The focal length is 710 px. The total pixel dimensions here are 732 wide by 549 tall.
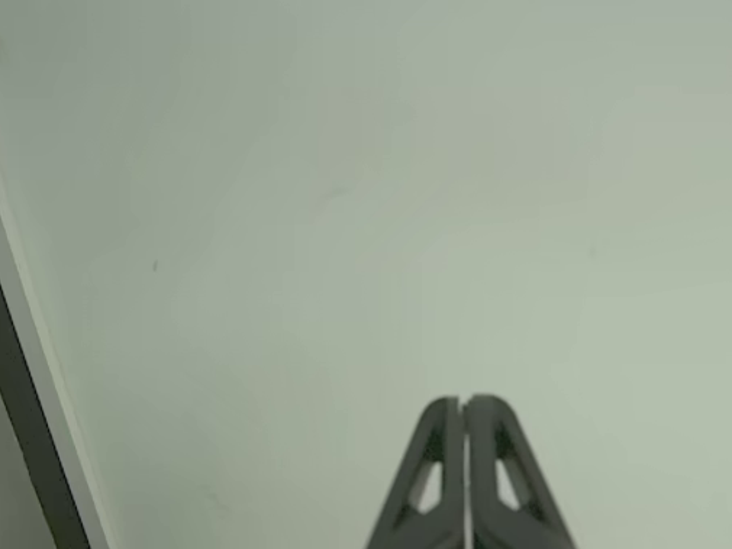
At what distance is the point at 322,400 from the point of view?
71.1 centimetres

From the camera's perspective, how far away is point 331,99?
1.852 ft

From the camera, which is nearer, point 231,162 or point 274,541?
point 231,162

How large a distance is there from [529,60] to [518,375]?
289mm

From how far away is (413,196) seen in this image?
23.21 inches

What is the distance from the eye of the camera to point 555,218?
577 millimetres

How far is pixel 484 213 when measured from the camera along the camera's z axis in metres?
0.586

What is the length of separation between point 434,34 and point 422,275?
203 mm

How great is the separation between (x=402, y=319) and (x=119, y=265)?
262 millimetres

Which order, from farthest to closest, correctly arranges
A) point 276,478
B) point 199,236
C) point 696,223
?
1. point 276,478
2. point 199,236
3. point 696,223

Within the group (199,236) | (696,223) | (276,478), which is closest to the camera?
(696,223)

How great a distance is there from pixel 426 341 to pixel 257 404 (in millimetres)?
195

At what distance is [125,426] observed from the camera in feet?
2.540

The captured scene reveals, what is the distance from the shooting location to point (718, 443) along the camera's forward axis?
64.9 cm

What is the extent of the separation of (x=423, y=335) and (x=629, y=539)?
1.100ft

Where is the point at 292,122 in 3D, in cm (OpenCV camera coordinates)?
(-5.8, -12.0, 58.0)

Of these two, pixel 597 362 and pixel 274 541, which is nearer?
pixel 597 362

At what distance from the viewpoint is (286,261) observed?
2.105 ft

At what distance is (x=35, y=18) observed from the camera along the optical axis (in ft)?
1.892

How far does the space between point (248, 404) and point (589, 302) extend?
1.165 ft

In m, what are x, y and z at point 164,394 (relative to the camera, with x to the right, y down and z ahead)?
(-0.204, 0.124, 0.742)

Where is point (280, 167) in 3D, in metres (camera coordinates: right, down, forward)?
(-0.069, -0.087, 0.600)
